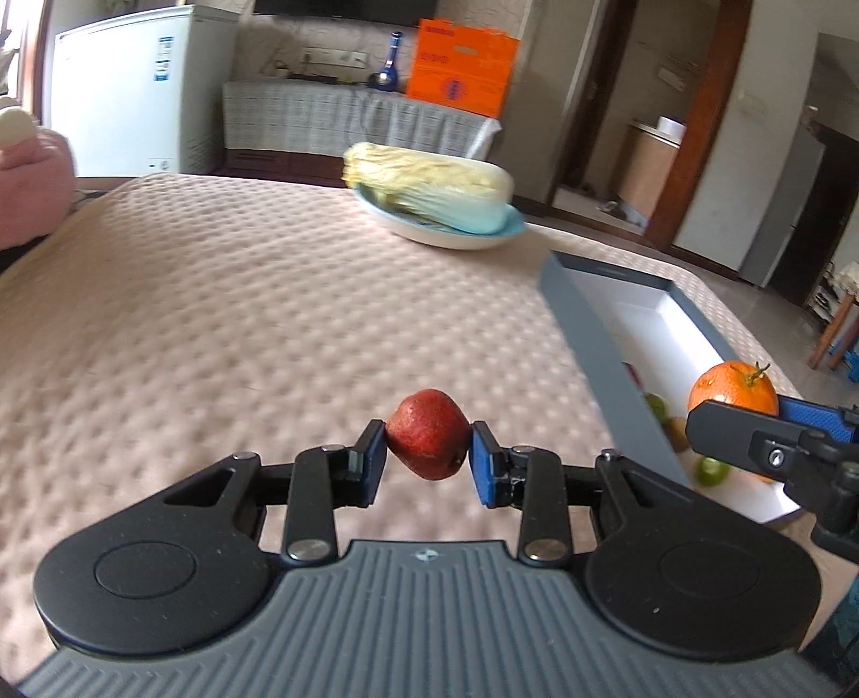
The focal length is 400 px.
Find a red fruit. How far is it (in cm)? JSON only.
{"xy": [428, 430], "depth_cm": 14.1}
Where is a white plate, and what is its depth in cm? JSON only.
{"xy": [407, 226], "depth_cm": 39.4}
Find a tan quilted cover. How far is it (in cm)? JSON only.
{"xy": [192, 321], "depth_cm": 25.0}
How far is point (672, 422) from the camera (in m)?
0.240
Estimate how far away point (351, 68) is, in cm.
170.5
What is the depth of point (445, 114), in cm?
151.4
